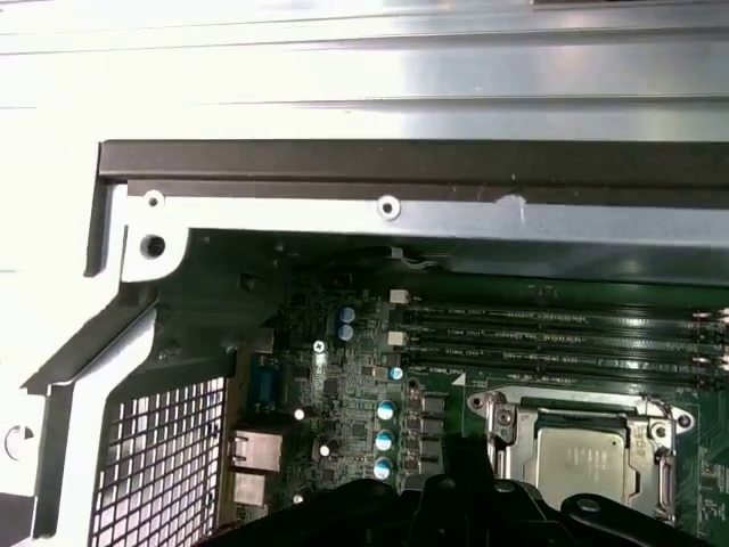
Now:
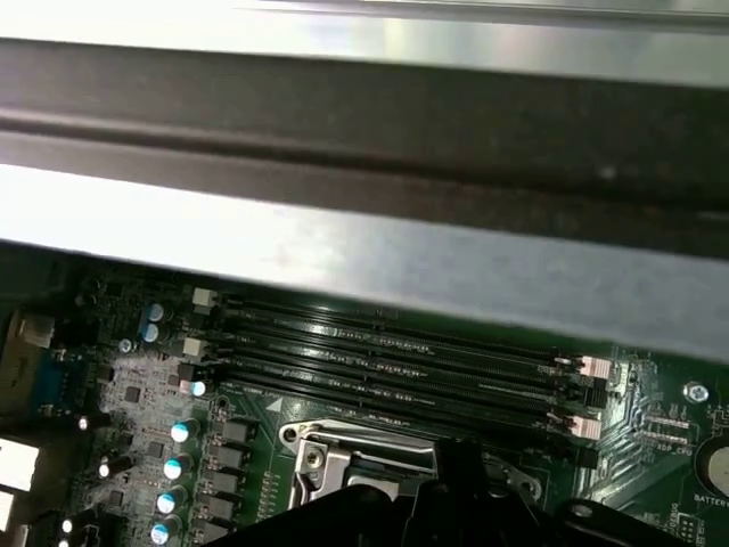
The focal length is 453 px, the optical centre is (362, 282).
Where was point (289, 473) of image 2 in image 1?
[481, 434]
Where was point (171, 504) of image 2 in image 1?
[386, 471]
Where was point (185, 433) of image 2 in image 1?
[390, 411]
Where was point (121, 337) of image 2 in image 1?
[313, 340]
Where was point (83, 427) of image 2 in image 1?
[300, 418]
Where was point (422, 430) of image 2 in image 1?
[589, 384]
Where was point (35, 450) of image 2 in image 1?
[279, 437]
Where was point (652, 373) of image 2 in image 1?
out of view
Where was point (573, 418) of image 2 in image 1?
[722, 358]
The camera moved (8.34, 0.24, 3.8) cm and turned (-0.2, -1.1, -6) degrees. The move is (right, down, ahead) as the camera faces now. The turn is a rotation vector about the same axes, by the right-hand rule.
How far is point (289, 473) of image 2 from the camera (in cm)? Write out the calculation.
Match in image 1: (481, 434)
Lens distortion: small
Without the rotation = (481, 434) rotated by (0.2, 1.1, 6) degrees = (474, 445)
Disparity in x = 474 - 289 = 185 px
Pixels from centre = 474 - 362 = 112 px
Depth = (focal length * move right - pixels from centre * move ahead) / disparity = (453 * 8.34 - 112 * 3.8) / 185 = (3778.02 - 425.6) / 185 = 3352.42 / 185 = 18.1 cm
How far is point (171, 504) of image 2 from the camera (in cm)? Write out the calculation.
Match in image 1: (386, 471)
Lens distortion: small
Without the rotation = (386, 471) rotated by (0.2, 1.1, 6) degrees = (375, 471)
Disparity in x = 375 - 171 = 204 px
Pixels from centre = 375 - 362 = 13 px
Depth = (focal length * move right - pixels from centre * move ahead) / disparity = (453 * 8.34 - 13 * 3.8) / 204 = (3778.02 - 49.4) / 204 = 3728.62 / 204 = 18.3 cm
